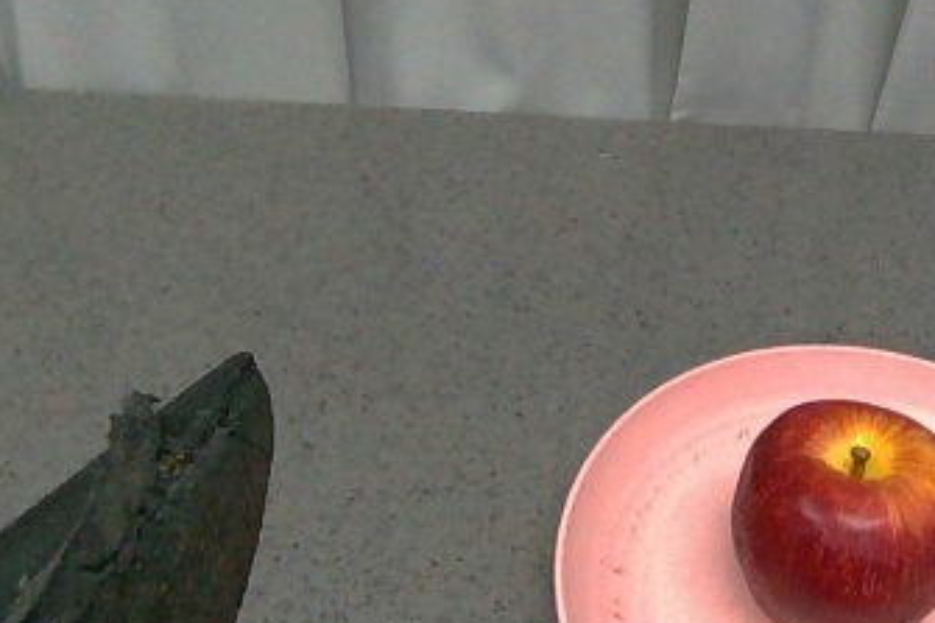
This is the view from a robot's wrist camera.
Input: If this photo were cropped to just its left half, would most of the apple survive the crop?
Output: No
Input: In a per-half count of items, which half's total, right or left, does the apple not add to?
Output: Left
